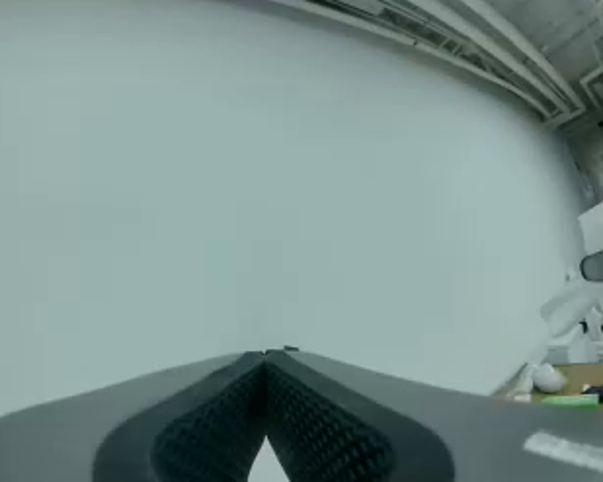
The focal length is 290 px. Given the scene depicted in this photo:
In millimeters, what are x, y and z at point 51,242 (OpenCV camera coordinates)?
(-596, 20, 564)

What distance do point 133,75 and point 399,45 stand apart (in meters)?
1.64

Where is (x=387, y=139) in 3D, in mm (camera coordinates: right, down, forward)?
(388, -444, 1240)

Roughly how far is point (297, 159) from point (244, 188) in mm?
234

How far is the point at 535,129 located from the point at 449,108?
188.1cm

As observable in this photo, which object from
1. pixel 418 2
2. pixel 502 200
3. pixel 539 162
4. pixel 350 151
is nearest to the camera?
pixel 350 151

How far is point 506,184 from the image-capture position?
1741mm

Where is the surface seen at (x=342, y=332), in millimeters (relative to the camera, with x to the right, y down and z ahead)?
(125, 277, 878)

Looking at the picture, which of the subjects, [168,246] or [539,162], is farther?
[539,162]

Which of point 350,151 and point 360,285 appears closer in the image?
point 360,285

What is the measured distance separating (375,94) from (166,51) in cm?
96.3

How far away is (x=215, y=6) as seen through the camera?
1.00 m

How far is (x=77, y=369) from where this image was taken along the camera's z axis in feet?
1.76

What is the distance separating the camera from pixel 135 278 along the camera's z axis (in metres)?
0.65

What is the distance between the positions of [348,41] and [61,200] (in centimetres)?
150.7

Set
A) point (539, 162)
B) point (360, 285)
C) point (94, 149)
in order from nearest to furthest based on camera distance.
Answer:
point (94, 149), point (360, 285), point (539, 162)

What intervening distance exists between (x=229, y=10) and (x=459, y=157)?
140.4 cm

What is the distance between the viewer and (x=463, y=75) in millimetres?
2018

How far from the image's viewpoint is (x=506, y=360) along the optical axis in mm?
1263

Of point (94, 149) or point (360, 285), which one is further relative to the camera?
point (360, 285)

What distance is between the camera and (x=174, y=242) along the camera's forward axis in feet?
2.33

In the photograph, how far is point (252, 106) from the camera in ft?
3.09

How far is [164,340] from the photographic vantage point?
0.65 metres
